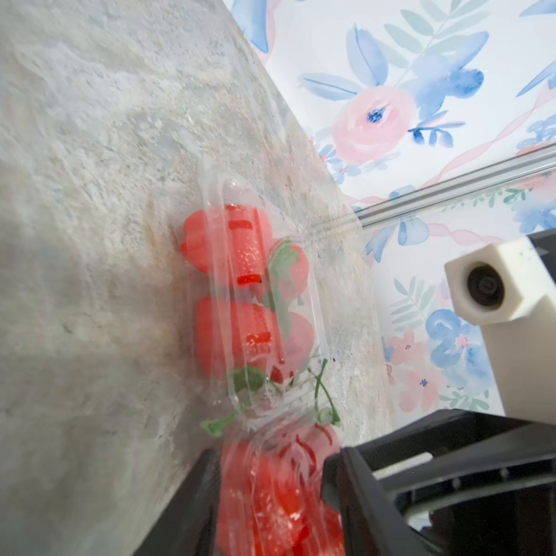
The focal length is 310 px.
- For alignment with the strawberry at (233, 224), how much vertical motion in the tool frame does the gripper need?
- 1.8 inches up.
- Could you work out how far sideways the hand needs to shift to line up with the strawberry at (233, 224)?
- 0.8 inches to the left.
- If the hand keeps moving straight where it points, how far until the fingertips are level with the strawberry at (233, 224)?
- 3.0 inches.
